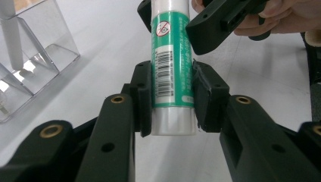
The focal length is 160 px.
What's the distance to the glue stick at column 172, row 68 from the camera position?
Answer:
It's about 96 millimeters away.
Which is more close to camera, point column 243, row 35 or point column 120, row 15?
Answer:
That's point column 243, row 35.
How much farther from the camera is point column 232, row 78 than point column 32, row 15?
Answer:
67 millimeters more distance.
